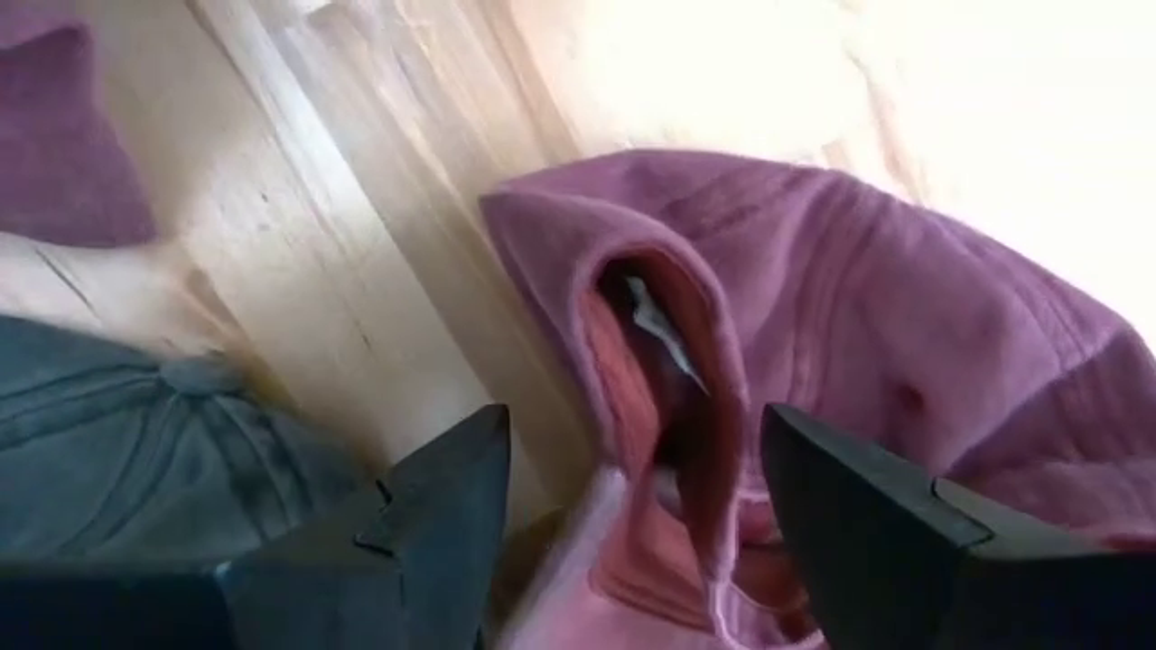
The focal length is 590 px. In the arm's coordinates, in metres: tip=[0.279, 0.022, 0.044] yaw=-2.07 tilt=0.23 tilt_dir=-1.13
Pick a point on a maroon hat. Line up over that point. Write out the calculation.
Maroon hat: pixel (849, 343)
Going straight down, the gripper lands at: (598, 355)
Gap right in the image ≈ 0.074 m
Gap up in the image ≈ 0.003 m
Image right, in the arm's axes = (cos(yaw), sin(yaw)) = (cos(-2.07), sin(-2.07)) = (-0.479, -0.878)
Image up, in the arm's axes = (-sin(yaw), cos(yaw)) = (0.878, -0.479)
Move = gap right × image right + gap up × image up = 0.074 × (-0.479, -0.878) + 0.003 × (0.878, -0.479) = (-0.033, -0.066) m
Goal = tip + move = (0.279, 0.022) + (-0.033, -0.066) = (0.246, -0.044) m
Distance to move = √((-0.033)² + (-0.066)²) = 0.074 m
Lined up before moving (within 0.02 m)? 0.074 ≥ 0.02, so no
